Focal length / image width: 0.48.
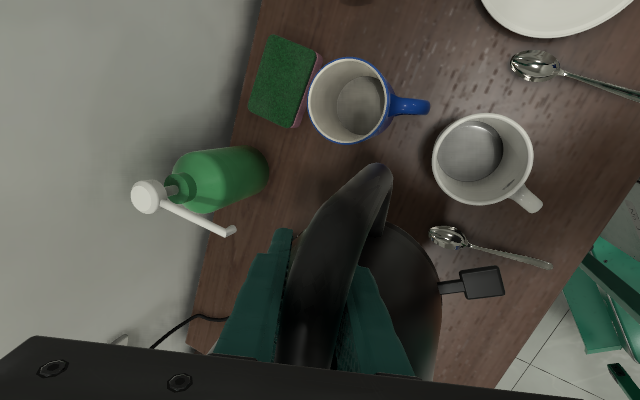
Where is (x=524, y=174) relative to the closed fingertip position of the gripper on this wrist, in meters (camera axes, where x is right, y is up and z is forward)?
(0.178, 0.053, 0.063)

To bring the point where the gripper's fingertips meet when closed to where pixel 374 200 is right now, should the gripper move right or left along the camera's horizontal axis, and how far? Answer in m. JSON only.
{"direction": "right", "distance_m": 0.032}

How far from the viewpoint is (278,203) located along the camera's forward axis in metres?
0.458

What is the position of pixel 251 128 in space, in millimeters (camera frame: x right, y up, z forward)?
(-95, 100, 445)

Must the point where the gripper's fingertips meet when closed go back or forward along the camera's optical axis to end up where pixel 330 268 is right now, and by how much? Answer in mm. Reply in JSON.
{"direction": "back", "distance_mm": 92}

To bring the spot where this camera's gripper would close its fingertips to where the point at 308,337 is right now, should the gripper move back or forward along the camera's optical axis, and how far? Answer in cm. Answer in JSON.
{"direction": "back", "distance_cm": 9.1}

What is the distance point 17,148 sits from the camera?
23.2cm

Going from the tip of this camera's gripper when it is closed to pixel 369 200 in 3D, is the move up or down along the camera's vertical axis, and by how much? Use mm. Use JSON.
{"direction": "up", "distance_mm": 32}

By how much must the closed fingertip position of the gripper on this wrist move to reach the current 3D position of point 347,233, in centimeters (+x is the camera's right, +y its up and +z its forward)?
(1.7, 1.9, -8.6)

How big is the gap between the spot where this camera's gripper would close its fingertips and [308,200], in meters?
0.239

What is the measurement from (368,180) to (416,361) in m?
0.104

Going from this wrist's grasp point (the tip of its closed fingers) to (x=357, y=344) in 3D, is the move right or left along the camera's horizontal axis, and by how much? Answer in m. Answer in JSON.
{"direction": "right", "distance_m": 0.018}

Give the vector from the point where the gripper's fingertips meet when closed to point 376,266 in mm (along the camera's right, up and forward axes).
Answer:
(45, -13, 12)

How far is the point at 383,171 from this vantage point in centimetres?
19.8

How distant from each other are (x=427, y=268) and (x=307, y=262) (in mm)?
175

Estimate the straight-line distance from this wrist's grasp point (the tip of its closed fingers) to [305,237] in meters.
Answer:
0.084

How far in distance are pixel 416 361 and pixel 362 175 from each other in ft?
0.353

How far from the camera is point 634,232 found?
21.55 inches

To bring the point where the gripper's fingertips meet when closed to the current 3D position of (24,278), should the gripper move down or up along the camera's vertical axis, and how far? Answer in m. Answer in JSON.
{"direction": "down", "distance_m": 0.036}

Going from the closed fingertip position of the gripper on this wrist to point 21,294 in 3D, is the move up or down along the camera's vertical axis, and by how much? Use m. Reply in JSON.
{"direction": "down", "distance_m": 0.050}
